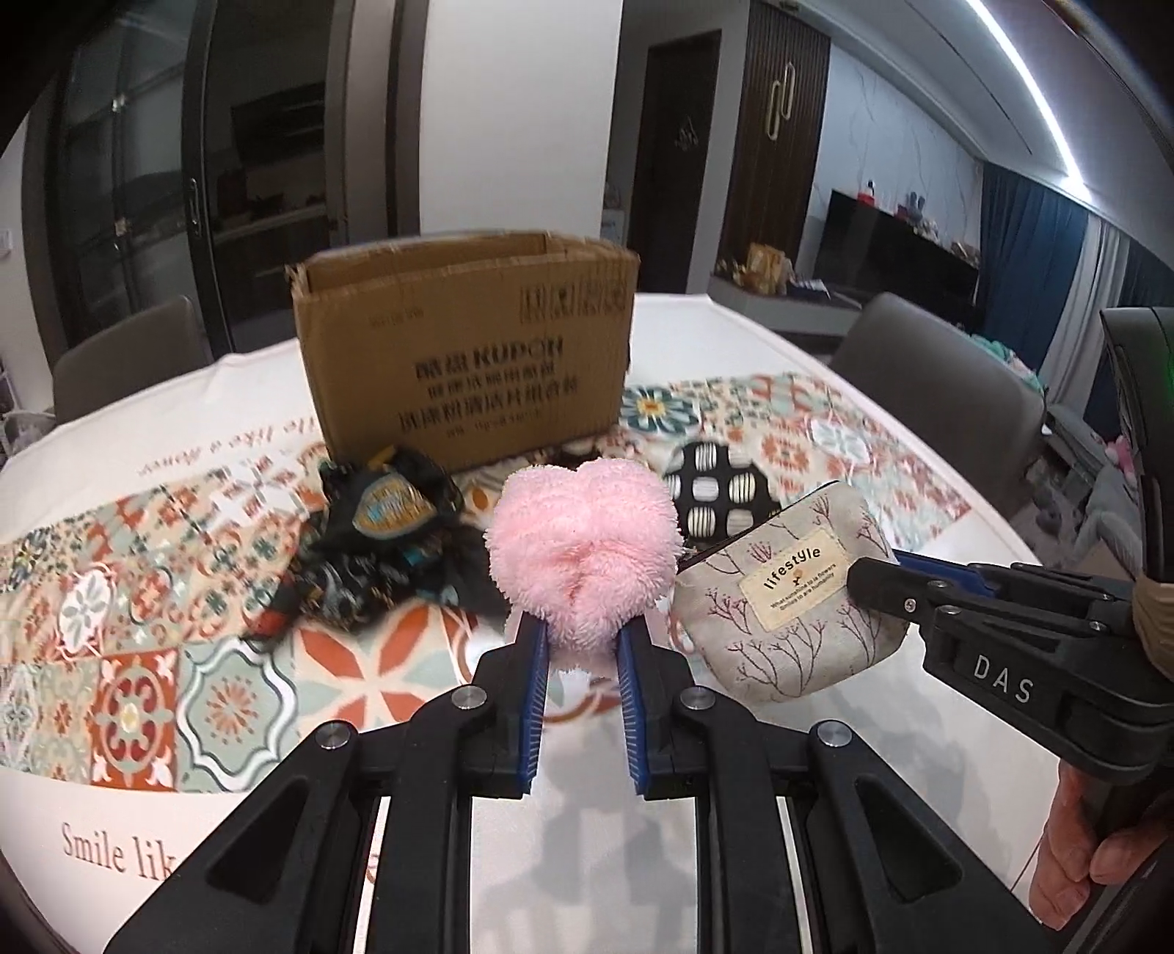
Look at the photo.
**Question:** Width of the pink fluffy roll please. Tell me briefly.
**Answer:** Around 5.0 centimeters across.

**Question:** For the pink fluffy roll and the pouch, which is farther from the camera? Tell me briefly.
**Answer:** The pouch, I'd say.

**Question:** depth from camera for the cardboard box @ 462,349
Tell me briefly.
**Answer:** The camera is 26.4 centimeters from the cardboard box @ 462,349.

